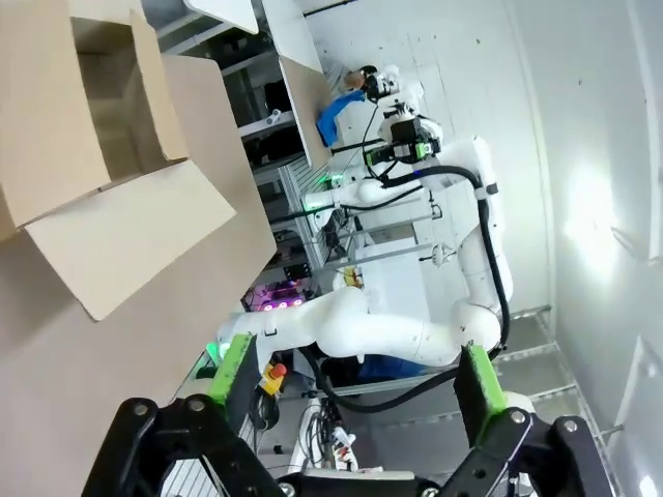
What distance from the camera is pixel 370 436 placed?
2861mm

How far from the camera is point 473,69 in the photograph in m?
2.697

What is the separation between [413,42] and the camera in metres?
2.687

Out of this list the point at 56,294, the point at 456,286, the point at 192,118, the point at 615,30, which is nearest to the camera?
the point at 56,294

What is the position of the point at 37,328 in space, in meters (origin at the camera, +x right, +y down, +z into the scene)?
(-0.358, 0.091, 0.351)

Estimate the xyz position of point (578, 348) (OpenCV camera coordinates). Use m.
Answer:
(2.130, 0.817, 2.686)

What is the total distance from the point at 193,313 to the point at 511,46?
3176mm

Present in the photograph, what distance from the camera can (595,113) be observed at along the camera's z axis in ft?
6.068

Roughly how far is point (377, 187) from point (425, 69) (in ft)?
5.038

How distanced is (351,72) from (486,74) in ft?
3.707

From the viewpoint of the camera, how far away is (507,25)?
8.160 ft

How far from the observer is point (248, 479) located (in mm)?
74

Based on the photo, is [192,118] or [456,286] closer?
[192,118]

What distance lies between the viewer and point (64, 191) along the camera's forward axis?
0.329 metres

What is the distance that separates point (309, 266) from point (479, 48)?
7.480 feet

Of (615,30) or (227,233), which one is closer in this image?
(227,233)

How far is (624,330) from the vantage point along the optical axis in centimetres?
192.7

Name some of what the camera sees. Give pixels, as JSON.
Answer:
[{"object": "box", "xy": [105, 135]}]
